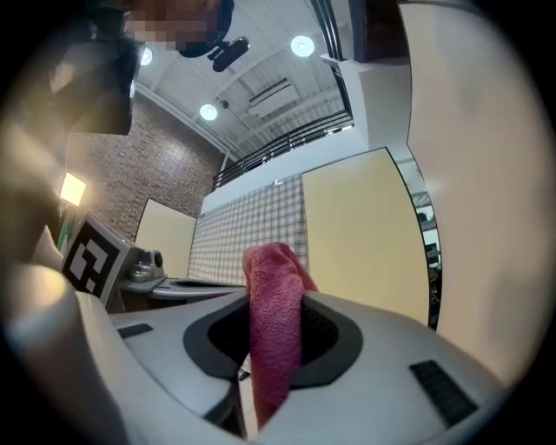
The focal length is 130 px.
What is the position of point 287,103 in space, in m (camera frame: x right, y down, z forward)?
(0.235, -3.359, 3.010)

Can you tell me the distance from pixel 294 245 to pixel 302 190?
0.42 metres

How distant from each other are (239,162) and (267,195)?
2617 millimetres

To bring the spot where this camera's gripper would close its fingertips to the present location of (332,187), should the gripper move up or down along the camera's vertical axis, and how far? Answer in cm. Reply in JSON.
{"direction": "up", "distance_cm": 28.8}

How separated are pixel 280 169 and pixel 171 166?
3139 millimetres

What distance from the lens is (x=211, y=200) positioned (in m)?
2.98

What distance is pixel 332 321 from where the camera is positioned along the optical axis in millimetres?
57

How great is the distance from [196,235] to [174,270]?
1.979 ft

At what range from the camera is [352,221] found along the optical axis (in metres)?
0.72

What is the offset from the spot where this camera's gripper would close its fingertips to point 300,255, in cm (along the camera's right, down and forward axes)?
(14.6, 17.3, 72.8)

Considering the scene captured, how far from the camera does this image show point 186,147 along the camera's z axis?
10.639 ft

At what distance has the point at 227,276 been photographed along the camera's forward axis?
114.9 cm

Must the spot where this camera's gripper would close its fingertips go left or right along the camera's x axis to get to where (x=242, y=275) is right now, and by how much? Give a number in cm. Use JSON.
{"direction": "left", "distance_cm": 30.0}

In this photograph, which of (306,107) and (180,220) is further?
(306,107)

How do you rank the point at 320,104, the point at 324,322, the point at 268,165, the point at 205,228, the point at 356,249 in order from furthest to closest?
the point at 320,104
the point at 268,165
the point at 205,228
the point at 356,249
the point at 324,322

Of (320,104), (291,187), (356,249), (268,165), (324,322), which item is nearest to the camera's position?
(324,322)

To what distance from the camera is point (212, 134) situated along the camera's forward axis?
3785 mm

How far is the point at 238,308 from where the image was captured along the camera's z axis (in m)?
0.07

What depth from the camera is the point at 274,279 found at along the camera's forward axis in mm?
94

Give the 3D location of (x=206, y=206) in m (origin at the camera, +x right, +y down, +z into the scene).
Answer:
(-1.820, -0.375, 3.041)

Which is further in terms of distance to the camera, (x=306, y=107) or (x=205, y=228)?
(x=306, y=107)

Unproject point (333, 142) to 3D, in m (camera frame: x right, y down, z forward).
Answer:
(0.774, -1.119, 1.634)

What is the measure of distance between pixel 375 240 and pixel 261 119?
4468 mm

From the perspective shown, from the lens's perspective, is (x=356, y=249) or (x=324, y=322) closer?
(x=324, y=322)

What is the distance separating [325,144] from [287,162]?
64.3cm

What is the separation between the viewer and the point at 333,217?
0.79 m

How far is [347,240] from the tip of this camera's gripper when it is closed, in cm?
72.8
